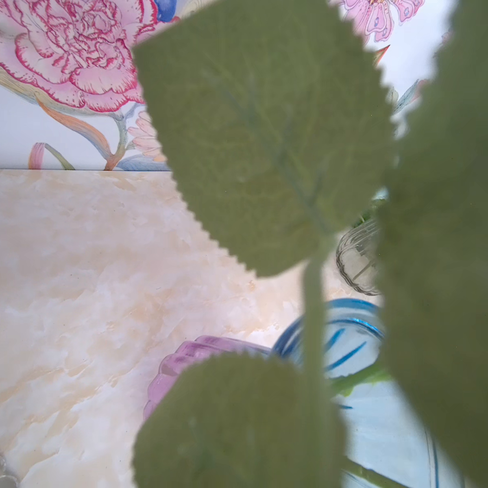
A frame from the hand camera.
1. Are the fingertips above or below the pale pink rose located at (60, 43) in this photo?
below
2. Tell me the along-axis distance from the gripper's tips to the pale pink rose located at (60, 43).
approx. 22.8 cm
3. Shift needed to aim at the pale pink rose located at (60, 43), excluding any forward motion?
18.1 cm to the left, 12.3 cm up
